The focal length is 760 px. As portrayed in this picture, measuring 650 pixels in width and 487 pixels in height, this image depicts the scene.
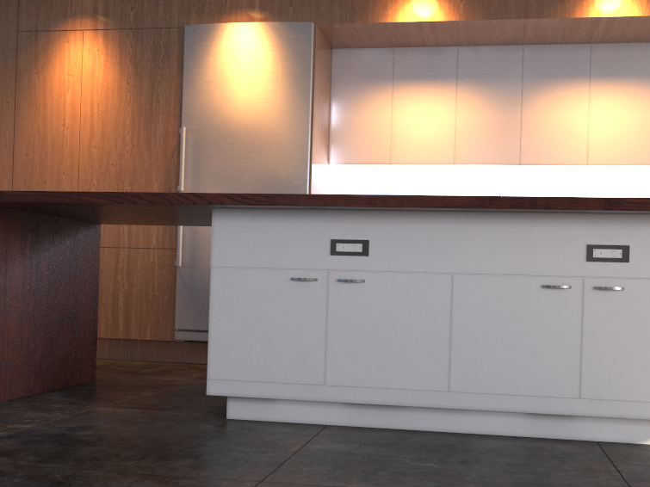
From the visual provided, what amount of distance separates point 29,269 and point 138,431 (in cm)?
129

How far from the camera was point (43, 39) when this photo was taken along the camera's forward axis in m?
5.91

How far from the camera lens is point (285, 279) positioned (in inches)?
127

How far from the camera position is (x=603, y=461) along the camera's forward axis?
8.57 ft

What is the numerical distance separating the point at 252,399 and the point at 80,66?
356 centimetres

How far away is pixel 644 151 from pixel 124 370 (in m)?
3.95

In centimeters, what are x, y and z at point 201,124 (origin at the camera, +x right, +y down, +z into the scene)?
(-88, -85, 555)

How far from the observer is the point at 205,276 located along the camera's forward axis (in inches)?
215

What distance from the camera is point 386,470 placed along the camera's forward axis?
2.42m

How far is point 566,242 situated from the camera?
3.00 m

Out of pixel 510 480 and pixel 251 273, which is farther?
pixel 251 273

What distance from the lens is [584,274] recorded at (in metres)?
2.97

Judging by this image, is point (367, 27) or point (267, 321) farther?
point (367, 27)

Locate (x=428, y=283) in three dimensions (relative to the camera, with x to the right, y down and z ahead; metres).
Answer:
(0.42, 0.16, 3.10)

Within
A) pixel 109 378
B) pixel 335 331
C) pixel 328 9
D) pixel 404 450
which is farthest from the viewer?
pixel 328 9

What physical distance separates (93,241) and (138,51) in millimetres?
1903

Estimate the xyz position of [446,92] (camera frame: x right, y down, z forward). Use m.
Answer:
(0.92, -1.14, 5.80)

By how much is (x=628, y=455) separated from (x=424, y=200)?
48.4 inches

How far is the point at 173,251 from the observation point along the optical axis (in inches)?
220

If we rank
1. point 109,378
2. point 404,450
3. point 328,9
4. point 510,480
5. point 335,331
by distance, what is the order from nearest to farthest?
1. point 510,480
2. point 404,450
3. point 335,331
4. point 109,378
5. point 328,9

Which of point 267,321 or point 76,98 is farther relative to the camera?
point 76,98

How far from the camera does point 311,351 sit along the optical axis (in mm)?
3184

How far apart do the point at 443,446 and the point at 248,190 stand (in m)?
3.02
